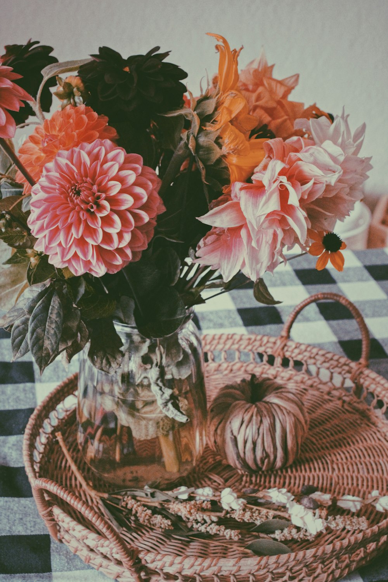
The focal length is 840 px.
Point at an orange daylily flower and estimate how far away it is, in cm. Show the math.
Pixel: (234, 119)
Edge pixels: (221, 37), (243, 181)
Span in pixels = √((243 - 221)² + (181 - 37)²) = 146 px
True span ≈ 12.2 cm
Distance from the camera = focal length · true span / span in pixels = 840 · 12.2 / 146 = 70.2 cm
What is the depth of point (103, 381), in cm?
87.8
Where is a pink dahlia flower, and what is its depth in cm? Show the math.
Pixel: (94, 208)
Edge pixels: (51, 264), (137, 154)
Span in pixels = √((137 - 51)² + (264 - 154)²) = 140 px
True span ≈ 11.0 cm
Distance from the camera = focal length · true span / span in pixels = 840 · 11.0 / 140 = 66.0 cm
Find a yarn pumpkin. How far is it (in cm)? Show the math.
Pixel: (257, 425)
Edge pixels: (208, 427), (307, 422)
Span in pixels = √((307 - 208)² + (427 - 422)²) = 99 px
True span ≈ 11.1 cm
Distance from the camera = focal length · true span / span in pixels = 840 · 11.1 / 99 = 94.2 cm
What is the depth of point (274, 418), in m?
0.936
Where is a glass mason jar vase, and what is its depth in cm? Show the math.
Pixel: (145, 409)
Edge pixels: (119, 484), (191, 313)
Span in pixels = √((191 - 119)² + (484 - 313)²) = 186 px
True span ≈ 19.5 cm
Distance from the camera = focal length · true span / span in pixels = 840 · 19.5 / 186 = 88.1 cm
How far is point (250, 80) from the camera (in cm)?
75.6
